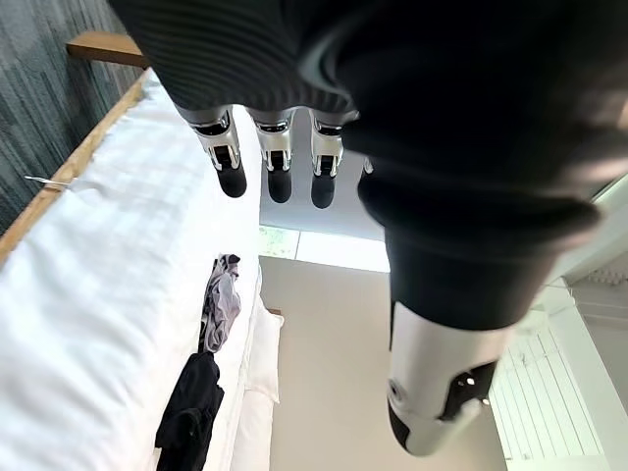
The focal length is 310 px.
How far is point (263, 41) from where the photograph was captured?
0.215 feet

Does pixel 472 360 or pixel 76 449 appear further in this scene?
pixel 76 449

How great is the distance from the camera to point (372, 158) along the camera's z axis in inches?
2.46

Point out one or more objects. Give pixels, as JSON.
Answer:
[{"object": "grey garment", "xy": [223, 299]}, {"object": "black garment", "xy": [191, 407]}]

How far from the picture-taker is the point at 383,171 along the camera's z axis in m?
0.062

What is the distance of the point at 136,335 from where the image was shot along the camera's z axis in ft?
1.183

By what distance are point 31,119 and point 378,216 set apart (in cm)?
109.7

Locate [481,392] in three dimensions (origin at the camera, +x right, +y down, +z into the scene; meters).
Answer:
(0.040, 0.035, 0.077)

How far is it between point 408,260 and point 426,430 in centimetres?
5.2

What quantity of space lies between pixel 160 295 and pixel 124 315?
0.146ft

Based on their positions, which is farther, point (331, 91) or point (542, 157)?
point (331, 91)

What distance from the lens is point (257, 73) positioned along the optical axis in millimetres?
74

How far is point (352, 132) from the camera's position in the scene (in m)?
0.061

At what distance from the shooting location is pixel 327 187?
18.8 centimetres

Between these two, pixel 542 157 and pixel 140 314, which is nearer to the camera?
pixel 542 157

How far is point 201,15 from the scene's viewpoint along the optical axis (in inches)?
2.44

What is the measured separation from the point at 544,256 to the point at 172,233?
450mm

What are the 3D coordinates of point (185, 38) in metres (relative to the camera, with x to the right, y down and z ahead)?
(-0.030, -0.048, 0.069)
